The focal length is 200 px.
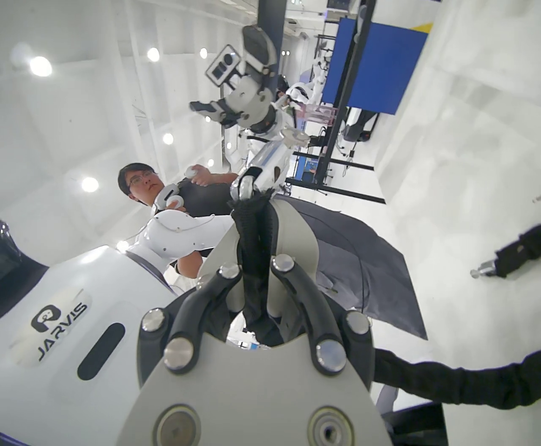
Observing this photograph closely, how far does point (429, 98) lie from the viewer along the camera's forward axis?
0.41 metres

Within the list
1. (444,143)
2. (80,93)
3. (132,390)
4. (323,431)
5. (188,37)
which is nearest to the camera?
(323,431)

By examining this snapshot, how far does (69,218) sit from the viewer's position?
2647 millimetres

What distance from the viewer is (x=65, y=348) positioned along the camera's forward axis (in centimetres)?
21.3

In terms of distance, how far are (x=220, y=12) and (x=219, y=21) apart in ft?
0.57

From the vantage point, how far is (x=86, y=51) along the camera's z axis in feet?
7.78

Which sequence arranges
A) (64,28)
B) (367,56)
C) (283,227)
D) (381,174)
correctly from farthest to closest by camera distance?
(64,28)
(367,56)
(381,174)
(283,227)

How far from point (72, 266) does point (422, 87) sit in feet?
2.61

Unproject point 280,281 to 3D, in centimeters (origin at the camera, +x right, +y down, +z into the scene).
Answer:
(0.6, 2.7, 8.1)

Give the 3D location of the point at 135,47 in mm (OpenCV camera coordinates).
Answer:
(-2050, -2632, 2984)

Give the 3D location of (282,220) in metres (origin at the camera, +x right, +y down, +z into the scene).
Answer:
(0.008, 0.002, 0.097)

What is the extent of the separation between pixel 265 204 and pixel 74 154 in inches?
144.07

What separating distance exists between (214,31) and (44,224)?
503.2 cm

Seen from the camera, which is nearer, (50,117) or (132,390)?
(132,390)

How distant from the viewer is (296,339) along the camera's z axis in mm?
62

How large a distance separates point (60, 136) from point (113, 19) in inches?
70.08

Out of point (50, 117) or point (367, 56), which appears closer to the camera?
point (367, 56)

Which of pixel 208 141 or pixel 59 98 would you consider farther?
pixel 208 141

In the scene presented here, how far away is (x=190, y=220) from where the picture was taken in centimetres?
47.1

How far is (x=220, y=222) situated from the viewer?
50.1 centimetres

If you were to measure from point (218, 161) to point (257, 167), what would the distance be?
6.37m

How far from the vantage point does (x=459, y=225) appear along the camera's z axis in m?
0.27

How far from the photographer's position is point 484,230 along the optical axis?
22.2cm
